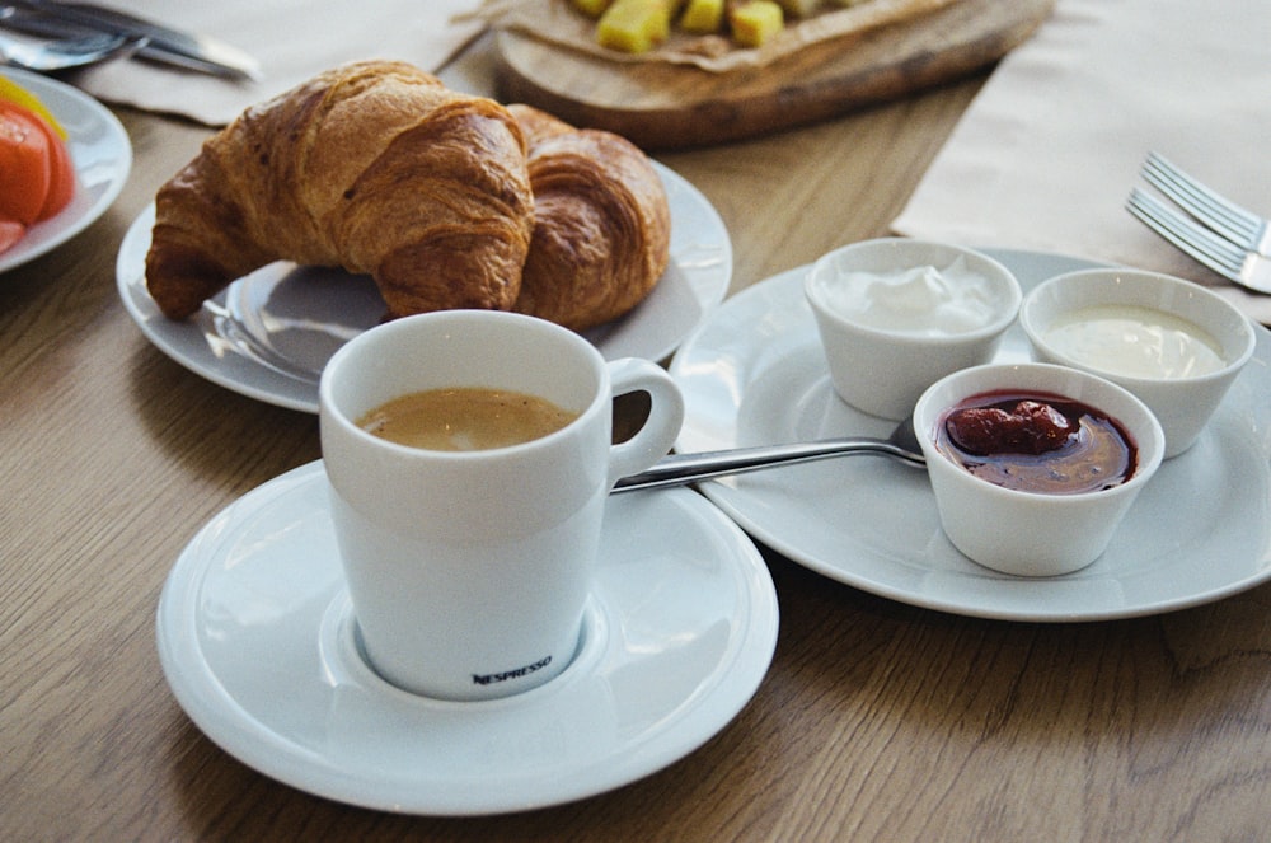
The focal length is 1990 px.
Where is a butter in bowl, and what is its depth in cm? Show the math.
Position in the image: (1144, 340)
Opposite edges: (1030, 294), (1236, 375)
Span in the image = √((1236 - 1030)² + (375 - 294)²) = 221 px
Physical span ≈ 6.4 cm
Depth = focal length × physical span / span in the image = 1990 × 6.4 / 221 = 57.6 cm
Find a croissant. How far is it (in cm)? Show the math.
Position in the image: (352, 195)
Opposite edges: (158, 210), (528, 179)
Span in the image = √((528 - 158)² + (210 - 179)²) = 371 px
Physical span ≈ 11.1 cm
Depth = focal length × physical span / span in the image = 1990 × 11.1 / 371 = 59.5 cm
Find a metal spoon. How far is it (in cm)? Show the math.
Position in the image: (772, 458)
Opposite edges: (614, 486), (917, 440)
Span in the image = √((917 - 614)² + (486 - 440)²) = 306 px
Physical span ≈ 8.1 cm
Depth = focal length × physical span / span in the image = 1990 × 8.1 / 306 = 52.7 cm
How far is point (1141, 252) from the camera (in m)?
0.673
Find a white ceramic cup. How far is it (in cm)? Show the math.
Position in the image: (479, 513)
Opposite edges: (437, 696), (517, 318)
Span in the image = √((517 - 437)² + (696 - 318)²) = 386 px
Physical span ≈ 8.5 cm
Depth = focal length × physical span / span in the image = 1990 × 8.5 / 386 = 43.8 cm
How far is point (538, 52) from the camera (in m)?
0.799
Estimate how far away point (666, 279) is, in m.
0.643
